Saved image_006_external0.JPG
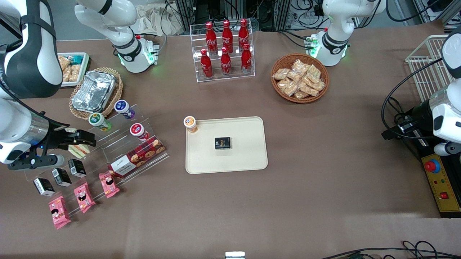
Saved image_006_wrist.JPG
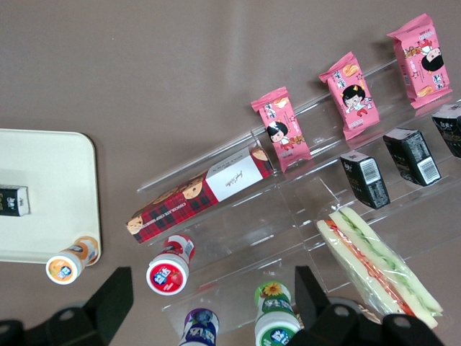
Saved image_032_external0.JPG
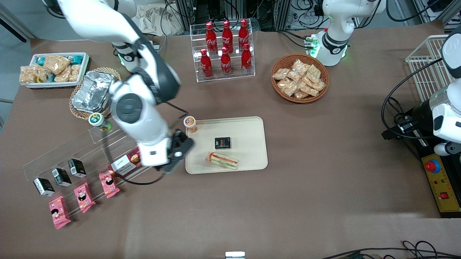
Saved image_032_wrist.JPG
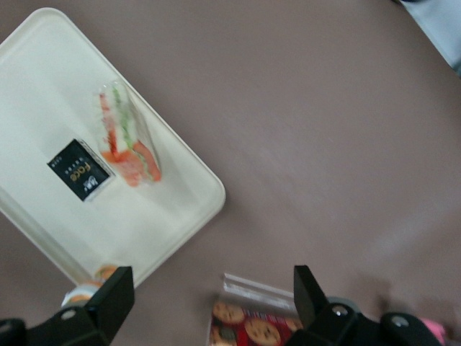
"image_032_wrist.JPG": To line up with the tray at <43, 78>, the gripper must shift left.
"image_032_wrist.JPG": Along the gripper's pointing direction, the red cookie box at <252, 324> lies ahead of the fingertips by 19.4 centimetres.
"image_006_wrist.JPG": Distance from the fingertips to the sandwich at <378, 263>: 23.8 centimetres.
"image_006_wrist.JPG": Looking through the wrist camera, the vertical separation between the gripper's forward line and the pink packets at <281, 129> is 8.4 centimetres up.
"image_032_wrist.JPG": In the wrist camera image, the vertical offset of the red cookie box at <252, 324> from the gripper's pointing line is 17.6 centimetres down.
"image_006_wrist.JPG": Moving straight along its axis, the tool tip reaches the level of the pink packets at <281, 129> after 28.7 centimetres.
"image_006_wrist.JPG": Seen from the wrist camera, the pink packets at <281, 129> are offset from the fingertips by 8.1 centimetres right.
